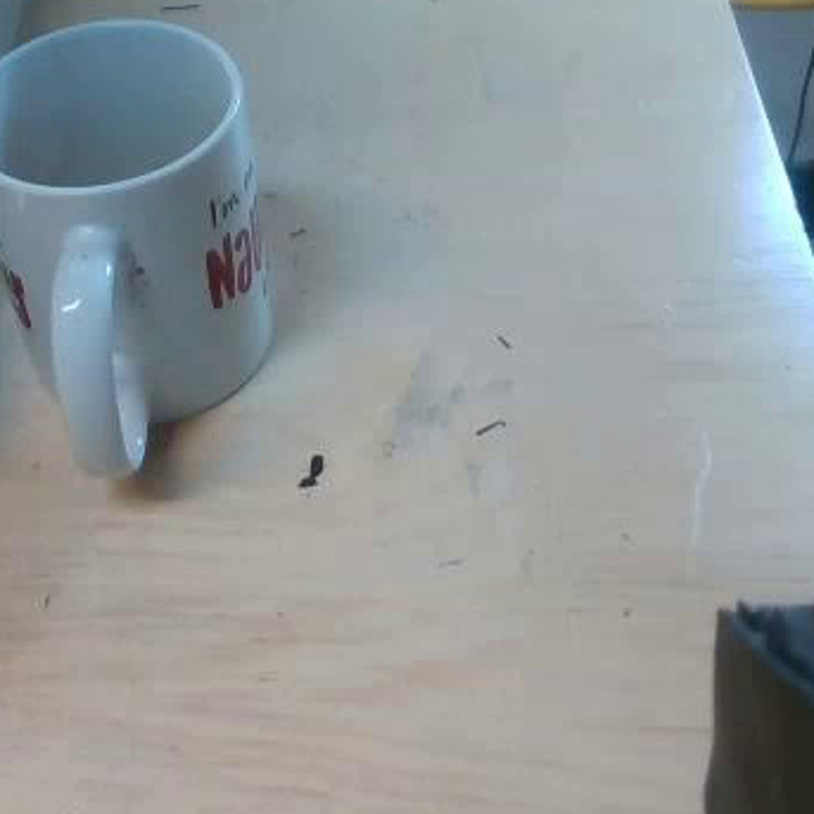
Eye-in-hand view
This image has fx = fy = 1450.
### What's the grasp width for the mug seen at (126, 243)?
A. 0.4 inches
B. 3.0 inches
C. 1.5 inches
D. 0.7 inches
B

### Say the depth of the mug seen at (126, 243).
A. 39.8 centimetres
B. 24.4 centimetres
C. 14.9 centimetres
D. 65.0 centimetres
A

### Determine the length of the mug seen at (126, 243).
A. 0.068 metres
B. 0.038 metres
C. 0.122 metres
C

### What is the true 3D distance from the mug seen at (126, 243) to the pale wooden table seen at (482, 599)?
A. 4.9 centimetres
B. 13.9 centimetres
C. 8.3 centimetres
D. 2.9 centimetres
B

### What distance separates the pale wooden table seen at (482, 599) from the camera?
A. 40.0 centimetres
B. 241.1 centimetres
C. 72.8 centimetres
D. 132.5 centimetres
A

